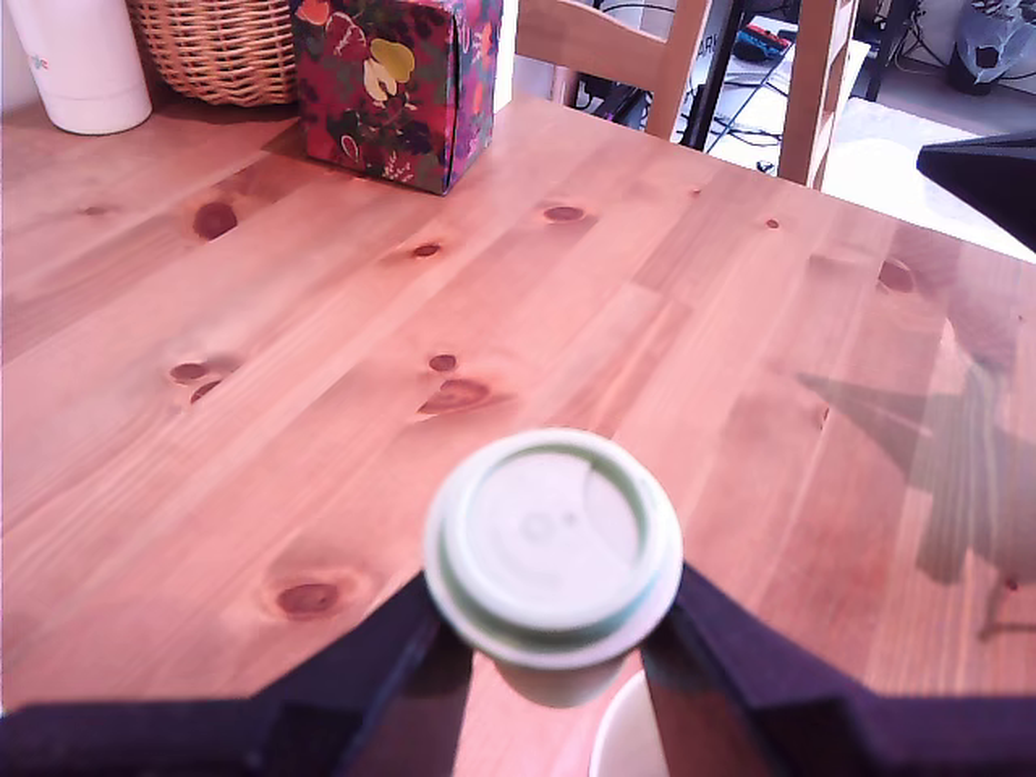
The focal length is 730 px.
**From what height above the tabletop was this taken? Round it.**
11 in.

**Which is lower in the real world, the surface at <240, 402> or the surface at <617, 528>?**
The surface at <240, 402>.

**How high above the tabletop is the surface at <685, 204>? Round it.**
0 in.

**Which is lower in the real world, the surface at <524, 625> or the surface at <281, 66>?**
The surface at <281, 66>.

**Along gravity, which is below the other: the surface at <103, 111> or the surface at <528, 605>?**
The surface at <103, 111>.

